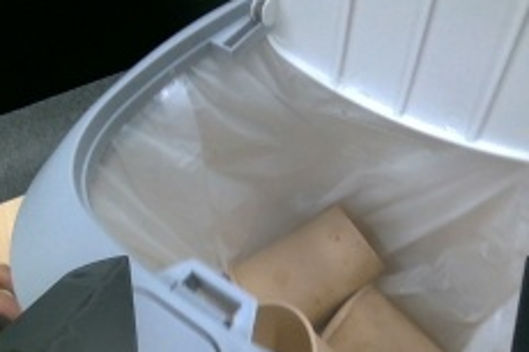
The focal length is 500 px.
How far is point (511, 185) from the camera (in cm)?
22.4
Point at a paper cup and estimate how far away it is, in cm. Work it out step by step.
Location: (318, 263)
Edges: (284, 238), (335, 309)
Size in pixels = sqrt((335 - 284)**2 + (309 - 238)**2) = 87 px
Actual size ~ 5.5 cm
Distance from the camera = focal length * actual size / size in pixels = 500 * 5.5 / 87 = 31.6 cm
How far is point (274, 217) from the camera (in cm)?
33.0
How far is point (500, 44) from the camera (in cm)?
17.6
